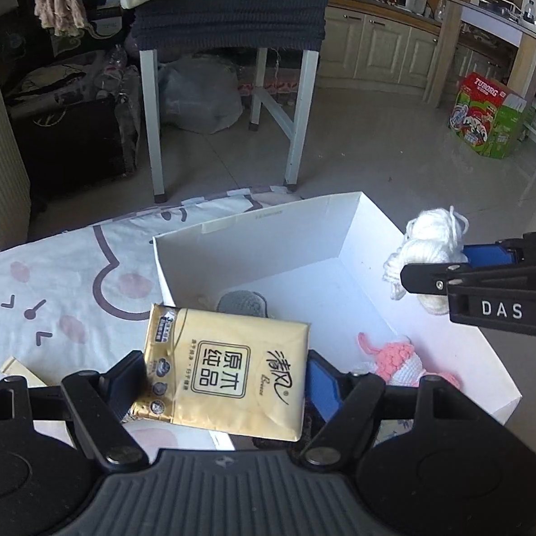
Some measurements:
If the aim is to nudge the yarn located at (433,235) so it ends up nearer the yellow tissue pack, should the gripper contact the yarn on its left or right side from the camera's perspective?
Right.
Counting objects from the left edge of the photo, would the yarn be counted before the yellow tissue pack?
No.
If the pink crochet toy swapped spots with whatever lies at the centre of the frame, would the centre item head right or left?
Right.
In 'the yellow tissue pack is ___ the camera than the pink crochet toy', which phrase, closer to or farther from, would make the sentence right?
Closer to.
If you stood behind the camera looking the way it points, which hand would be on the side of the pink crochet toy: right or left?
Right.
